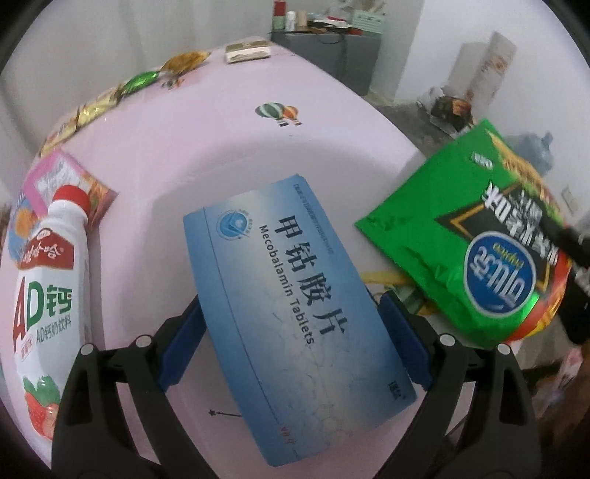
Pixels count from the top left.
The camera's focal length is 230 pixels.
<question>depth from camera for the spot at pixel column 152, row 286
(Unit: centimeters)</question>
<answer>Approximately 11.7 cm</answer>
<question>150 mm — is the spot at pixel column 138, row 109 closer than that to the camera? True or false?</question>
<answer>False</answer>
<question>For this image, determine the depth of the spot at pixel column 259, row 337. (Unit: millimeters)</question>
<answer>Approximately 81 mm</answer>
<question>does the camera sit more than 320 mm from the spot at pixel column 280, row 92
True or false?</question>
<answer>False</answer>
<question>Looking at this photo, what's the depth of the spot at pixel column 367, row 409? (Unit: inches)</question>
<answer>Approximately 2.7 in</answer>
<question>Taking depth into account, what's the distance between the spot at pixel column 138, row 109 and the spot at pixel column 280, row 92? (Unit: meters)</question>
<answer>Approximately 0.199 m</answer>
